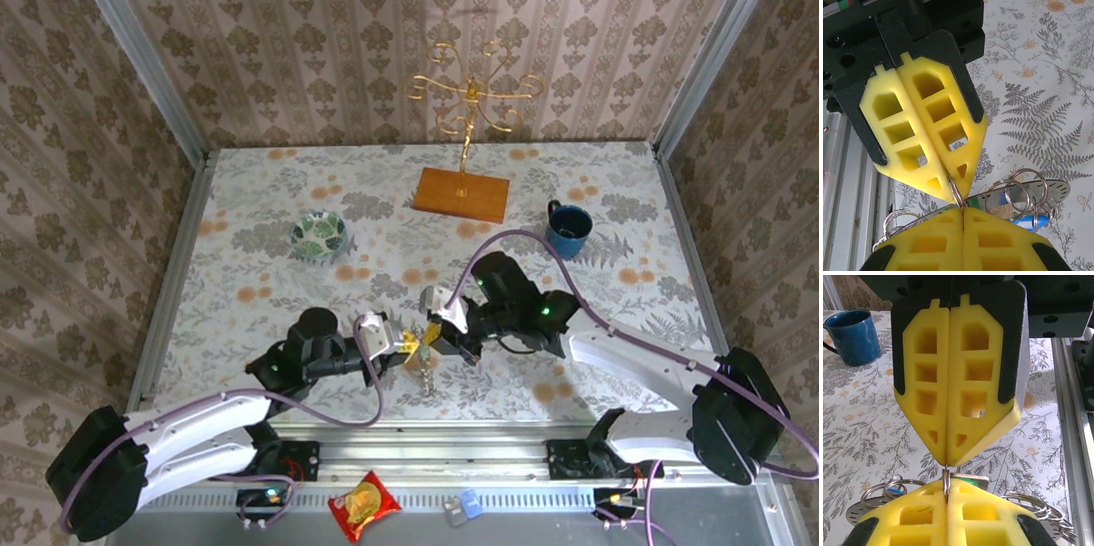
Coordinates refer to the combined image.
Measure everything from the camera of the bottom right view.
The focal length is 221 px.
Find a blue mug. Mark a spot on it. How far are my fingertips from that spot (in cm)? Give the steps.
Where the fingertips would meet: pixel (947, 491), depth ≈ 9.4 cm
Blue mug: pixel (854, 334), depth ≈ 40.3 cm
Forward = object depth − fingertip depth = 40.3 − 9.4 = 30.9 cm
Right of the fingertips ≈ -16.6 cm
Down from the fingertips ≈ -17.5 cm
Straight-line distance = √(forward² + right² + down²) = √(30.9² + (-16.6)² + (-17.5)²) = 39.2 cm
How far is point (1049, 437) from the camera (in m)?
0.283
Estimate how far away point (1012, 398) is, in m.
0.075
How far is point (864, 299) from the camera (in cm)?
74.2
